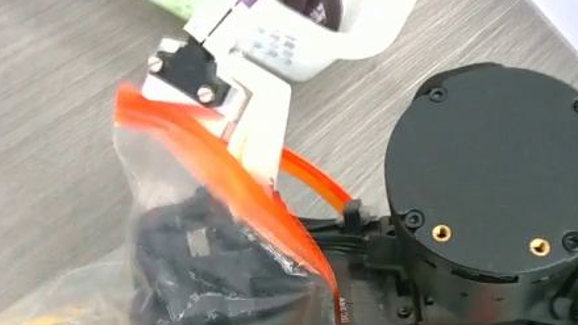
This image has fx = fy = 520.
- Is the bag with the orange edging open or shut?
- Open at the top
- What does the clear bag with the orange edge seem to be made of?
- It seems to be made of thin, see-through plastic.
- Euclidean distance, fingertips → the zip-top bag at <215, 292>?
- 4.5 cm.
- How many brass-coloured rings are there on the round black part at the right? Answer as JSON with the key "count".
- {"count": 2}
